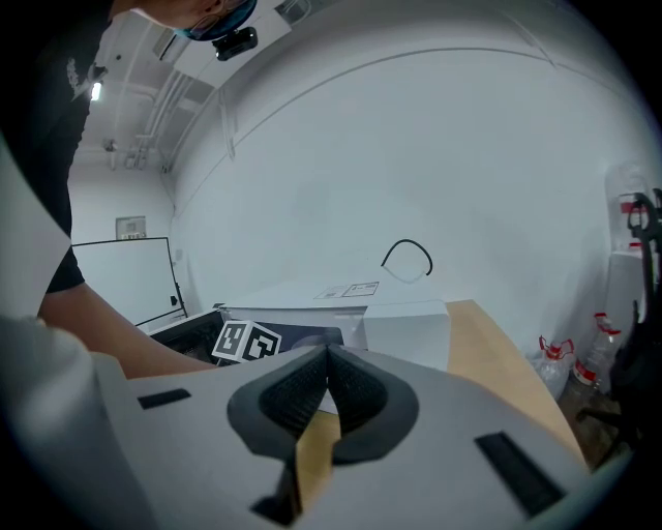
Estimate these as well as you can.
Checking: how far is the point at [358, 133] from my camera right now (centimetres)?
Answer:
60.5 centimetres
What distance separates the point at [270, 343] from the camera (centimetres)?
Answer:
22.0 centimetres
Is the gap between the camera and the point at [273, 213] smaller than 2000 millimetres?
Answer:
yes
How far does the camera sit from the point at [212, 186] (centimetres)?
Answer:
110.8 centimetres
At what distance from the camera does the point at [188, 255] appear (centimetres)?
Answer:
150.3 centimetres
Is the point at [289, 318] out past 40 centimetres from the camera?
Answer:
no
